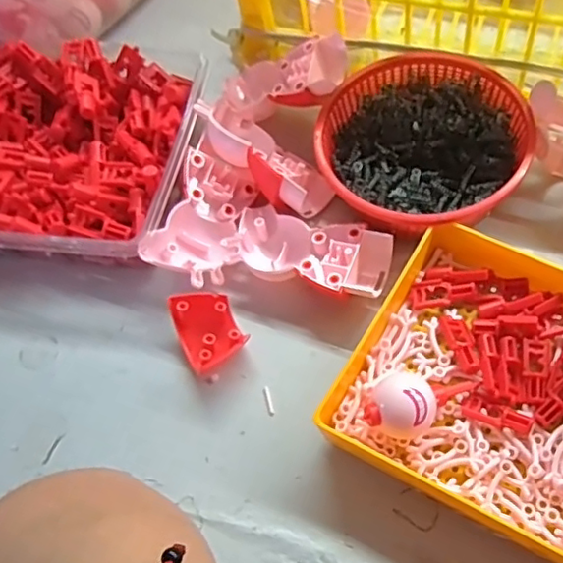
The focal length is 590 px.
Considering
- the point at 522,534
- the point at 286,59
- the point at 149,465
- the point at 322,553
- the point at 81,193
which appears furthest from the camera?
the point at 286,59

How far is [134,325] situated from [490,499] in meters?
0.247

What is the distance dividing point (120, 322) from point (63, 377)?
0.048 metres

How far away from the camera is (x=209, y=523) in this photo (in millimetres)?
323

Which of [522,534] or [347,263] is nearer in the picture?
[522,534]

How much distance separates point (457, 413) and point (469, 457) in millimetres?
27

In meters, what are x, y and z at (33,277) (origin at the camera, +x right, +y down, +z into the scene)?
(-0.165, 0.001, 0.432)

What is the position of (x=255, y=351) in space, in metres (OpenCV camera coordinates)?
(-0.015, 0.045, 0.376)

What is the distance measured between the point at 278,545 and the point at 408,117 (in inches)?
11.24

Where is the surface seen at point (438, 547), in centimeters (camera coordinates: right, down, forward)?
(8.4, 14.2, 29.4)

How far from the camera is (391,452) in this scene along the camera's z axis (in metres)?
0.311

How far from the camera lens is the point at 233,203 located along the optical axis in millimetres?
421

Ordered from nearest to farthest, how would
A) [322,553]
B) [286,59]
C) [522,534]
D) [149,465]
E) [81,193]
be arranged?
1. [522,534]
2. [322,553]
3. [149,465]
4. [81,193]
5. [286,59]

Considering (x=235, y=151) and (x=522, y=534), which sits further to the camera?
(x=235, y=151)

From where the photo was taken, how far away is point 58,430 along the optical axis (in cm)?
37.0

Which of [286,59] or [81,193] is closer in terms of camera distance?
[81,193]

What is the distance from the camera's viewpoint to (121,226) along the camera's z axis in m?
0.400

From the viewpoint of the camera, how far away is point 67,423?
372mm

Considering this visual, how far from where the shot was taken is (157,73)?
1.501 ft

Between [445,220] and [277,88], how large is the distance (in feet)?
0.539

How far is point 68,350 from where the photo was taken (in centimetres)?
39.9

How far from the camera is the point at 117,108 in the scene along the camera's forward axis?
46.2cm

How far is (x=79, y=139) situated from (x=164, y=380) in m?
0.199
